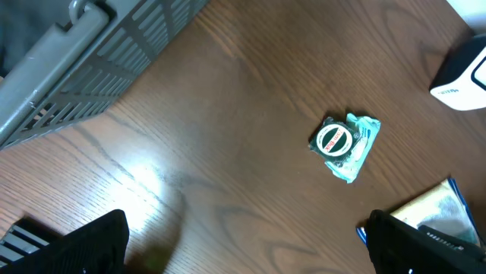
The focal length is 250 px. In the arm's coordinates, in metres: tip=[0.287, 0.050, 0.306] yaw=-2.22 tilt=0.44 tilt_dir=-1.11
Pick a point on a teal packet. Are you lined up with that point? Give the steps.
Teal packet: pixel (342, 141)
Where the gripper would land: (203, 145)
Gap right in the picture ≈ 0.225 m
Gap up in the picture ≈ 0.009 m
Picture right, in the arm's axes = (cos(yaw), sin(yaw)) = (cos(-2.22), sin(-2.22)) = (-0.605, -0.797)
Picture up, in the arm's axes = (-sin(yaw), cos(yaw)) = (0.797, -0.605)
Move = gap right · picture right + gap up · picture up = 0.225 · (-0.605, -0.797) + 0.009 · (0.797, -0.605) = (-0.129, -0.185) m
Target = tip + move = (0.287, 0.050) + (-0.129, -0.185) = (0.158, -0.135) m
Distance to move = √((-0.129)² + (-0.185)²) = 0.226 m
Lined up (within 0.02 m)? 0.226 ≥ 0.02, so no
